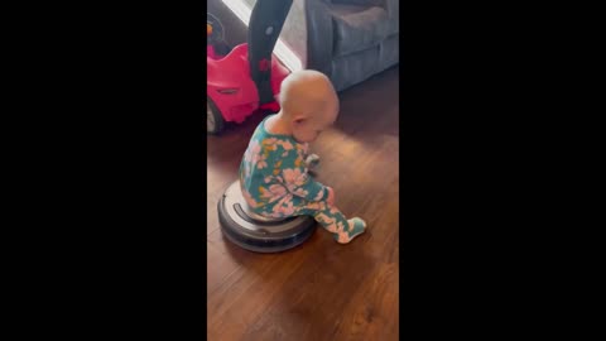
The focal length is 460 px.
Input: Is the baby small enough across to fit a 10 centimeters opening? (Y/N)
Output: N
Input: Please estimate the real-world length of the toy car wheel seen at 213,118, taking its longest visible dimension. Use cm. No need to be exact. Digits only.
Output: 18
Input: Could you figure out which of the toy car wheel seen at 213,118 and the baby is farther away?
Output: toy car wheel
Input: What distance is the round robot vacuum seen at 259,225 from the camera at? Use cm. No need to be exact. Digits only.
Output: 155
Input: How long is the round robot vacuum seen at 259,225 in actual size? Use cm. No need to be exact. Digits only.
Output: 31
